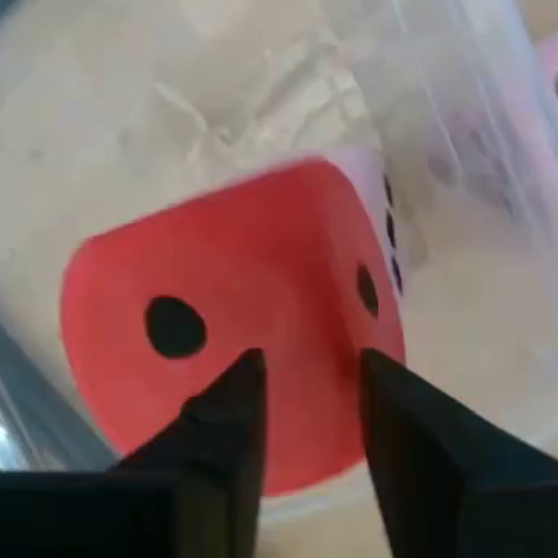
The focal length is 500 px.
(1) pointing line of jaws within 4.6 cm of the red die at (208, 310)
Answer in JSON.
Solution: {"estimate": true}
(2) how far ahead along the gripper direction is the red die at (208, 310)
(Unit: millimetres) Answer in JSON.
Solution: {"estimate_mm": 9}
